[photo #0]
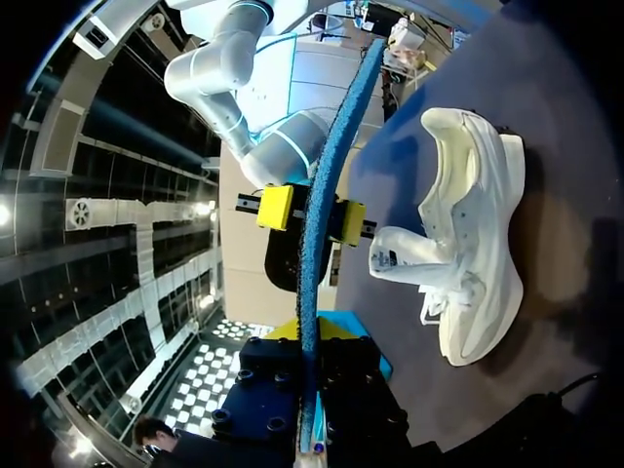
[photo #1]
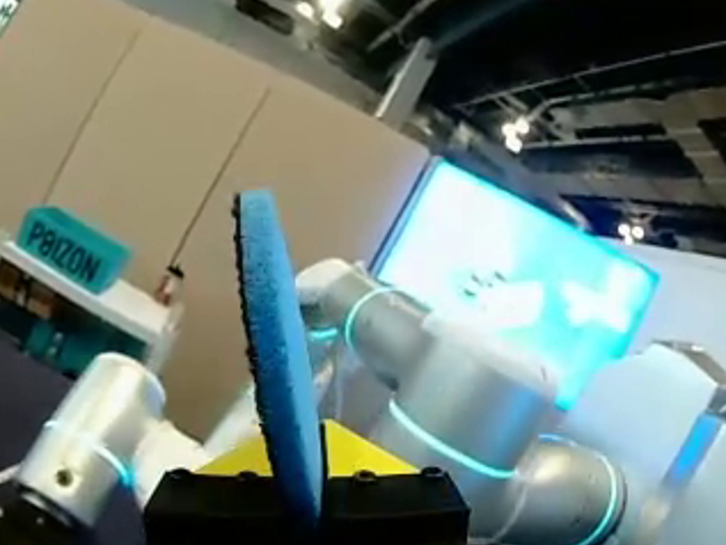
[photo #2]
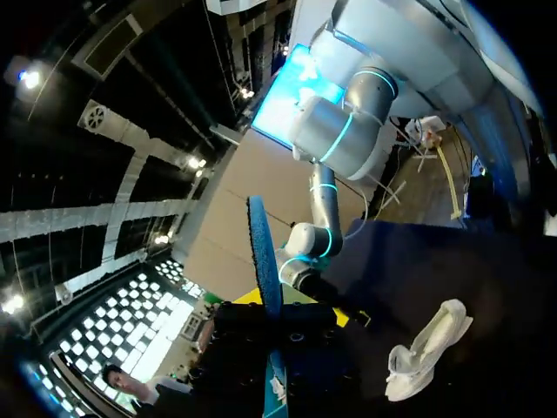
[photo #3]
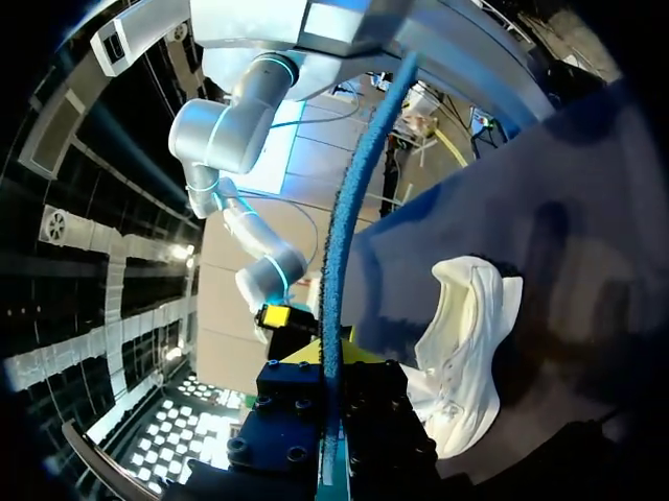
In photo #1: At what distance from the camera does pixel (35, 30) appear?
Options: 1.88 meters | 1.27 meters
1.88 meters

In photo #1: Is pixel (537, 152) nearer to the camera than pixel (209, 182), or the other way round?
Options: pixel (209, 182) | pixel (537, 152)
pixel (209, 182)

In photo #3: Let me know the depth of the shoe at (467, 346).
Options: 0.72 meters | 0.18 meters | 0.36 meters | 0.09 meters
0.18 meters

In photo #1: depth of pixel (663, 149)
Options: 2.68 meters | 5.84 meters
5.84 meters

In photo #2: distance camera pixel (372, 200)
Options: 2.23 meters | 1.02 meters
2.23 meters

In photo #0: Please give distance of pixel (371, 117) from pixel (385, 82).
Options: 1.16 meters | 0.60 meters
0.60 meters

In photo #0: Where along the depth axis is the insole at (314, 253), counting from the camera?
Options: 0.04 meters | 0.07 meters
0.07 meters

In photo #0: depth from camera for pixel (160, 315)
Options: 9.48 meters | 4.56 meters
4.56 meters

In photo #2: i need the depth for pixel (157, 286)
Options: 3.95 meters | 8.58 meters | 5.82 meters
5.82 meters

